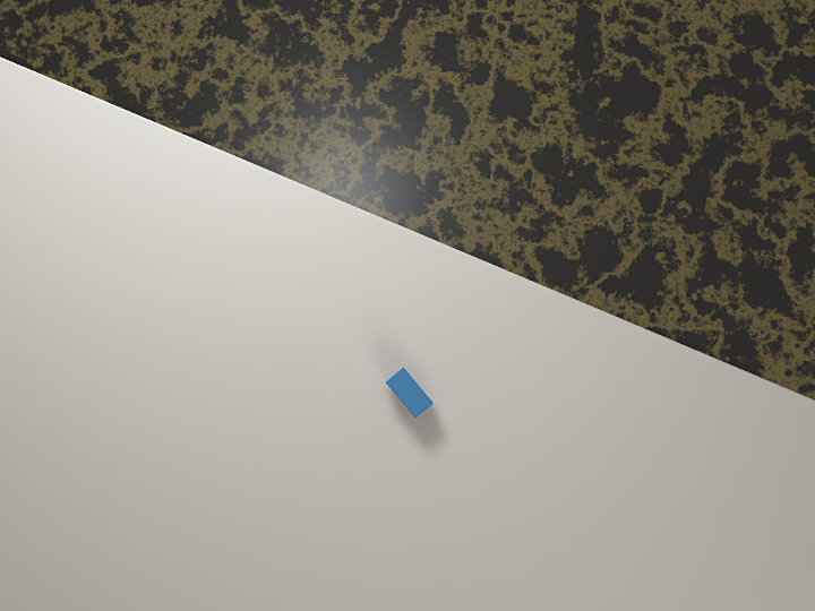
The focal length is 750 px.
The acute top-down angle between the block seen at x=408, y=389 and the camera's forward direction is 41°.
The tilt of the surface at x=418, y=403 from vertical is 90°.
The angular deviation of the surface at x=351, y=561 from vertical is 90°.
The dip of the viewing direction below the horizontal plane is 85°.
